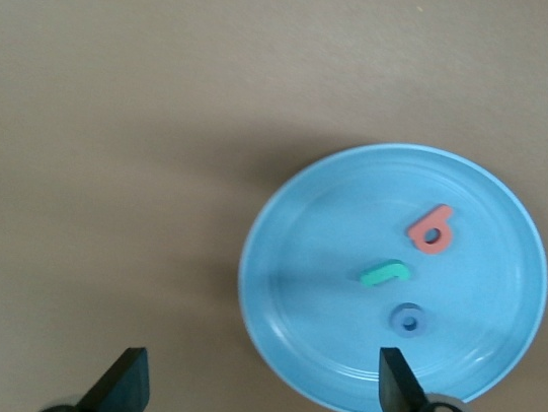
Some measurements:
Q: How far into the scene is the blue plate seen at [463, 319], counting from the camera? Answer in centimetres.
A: The camera is 27.7 cm from the blue plate seen at [463, 319].
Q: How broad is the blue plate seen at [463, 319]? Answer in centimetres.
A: Just about 19.5 cm.
